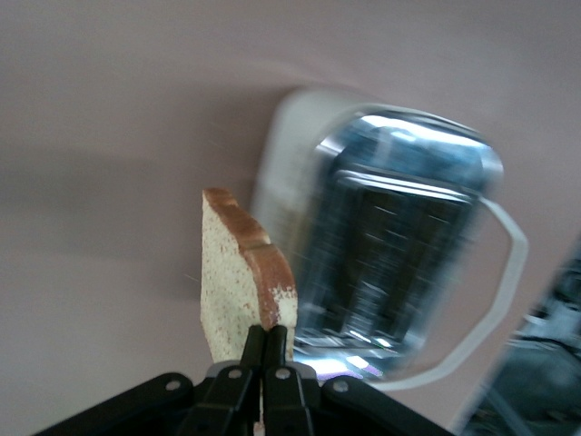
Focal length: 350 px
Please tell me the depth of point (187, 275) as seen from the camera. Use centimeters. Number only.
45.4

Please tell me the depth of point (516, 284) as seen from the camera. Use centimeters. Number only.
62.1

Please tell me the depth of point (286, 160) as seen from the camera. Use centimeters. Number only.
33.4

Please tell me the depth of point (516, 192) as seen from the camera. Use centimeters. Number only.
53.5

Please tell me the depth of point (559, 94) as seen from the camera. Use centimeters. Number only.
48.2

Please tell me the depth of point (165, 108) as seen from the camera. Use centimeters. Number only.
36.9

Distance of point (490, 218) from the lens, in centimeters? Number only.
54.5

